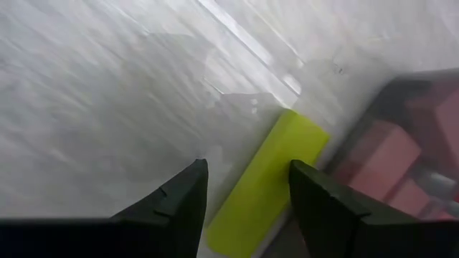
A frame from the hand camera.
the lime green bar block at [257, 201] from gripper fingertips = 0.015 m
